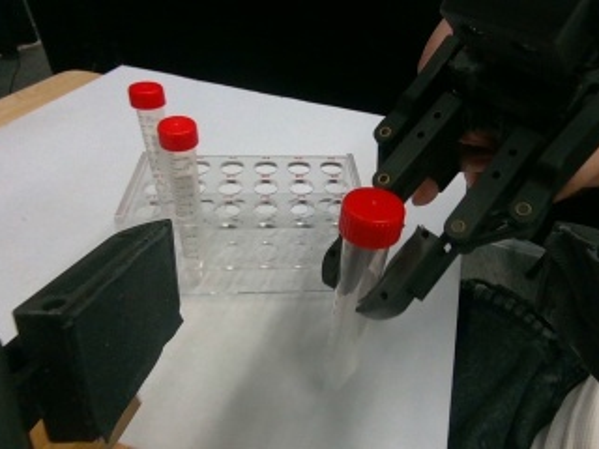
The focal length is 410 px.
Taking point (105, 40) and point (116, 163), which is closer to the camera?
point (116, 163)

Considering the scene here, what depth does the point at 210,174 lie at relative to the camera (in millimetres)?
289

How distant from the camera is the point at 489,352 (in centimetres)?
31.1

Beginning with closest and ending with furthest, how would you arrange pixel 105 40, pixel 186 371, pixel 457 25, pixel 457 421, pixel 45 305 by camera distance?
pixel 45 305 → pixel 457 25 → pixel 186 371 → pixel 457 421 → pixel 105 40

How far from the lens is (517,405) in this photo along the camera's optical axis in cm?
28.0

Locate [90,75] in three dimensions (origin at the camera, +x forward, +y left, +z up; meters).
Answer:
(0.620, 0.310, 0.222)

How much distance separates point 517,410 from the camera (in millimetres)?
277

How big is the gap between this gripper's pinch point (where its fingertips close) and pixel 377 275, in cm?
3.6

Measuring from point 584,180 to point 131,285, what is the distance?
18.3 cm

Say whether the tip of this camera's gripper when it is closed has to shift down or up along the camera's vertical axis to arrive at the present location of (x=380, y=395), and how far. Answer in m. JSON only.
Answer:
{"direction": "down", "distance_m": 0.095}

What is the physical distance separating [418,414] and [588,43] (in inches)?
7.95

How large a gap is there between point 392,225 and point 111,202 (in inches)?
12.33

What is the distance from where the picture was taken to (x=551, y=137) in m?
0.140

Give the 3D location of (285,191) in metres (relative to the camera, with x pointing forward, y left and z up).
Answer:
(0.279, 0.009, 0.022)

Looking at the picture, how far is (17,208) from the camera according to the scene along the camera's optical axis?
360mm

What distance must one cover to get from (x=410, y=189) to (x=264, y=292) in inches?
6.21

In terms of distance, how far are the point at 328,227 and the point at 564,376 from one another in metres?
0.215

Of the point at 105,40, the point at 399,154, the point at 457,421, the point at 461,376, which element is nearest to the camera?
the point at 399,154

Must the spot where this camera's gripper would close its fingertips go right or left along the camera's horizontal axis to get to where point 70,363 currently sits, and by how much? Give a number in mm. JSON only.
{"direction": "left", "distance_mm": 51}

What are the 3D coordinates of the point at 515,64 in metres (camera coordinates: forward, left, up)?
(0.144, -0.079, 0.058)

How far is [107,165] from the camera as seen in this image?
41.5 centimetres

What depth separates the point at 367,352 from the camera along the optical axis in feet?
0.863

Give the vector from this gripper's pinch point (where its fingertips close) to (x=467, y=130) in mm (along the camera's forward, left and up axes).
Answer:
(61, -58, 49)

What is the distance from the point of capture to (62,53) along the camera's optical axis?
4.521ft

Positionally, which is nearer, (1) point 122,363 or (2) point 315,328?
(1) point 122,363

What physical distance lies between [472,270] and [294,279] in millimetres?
1091
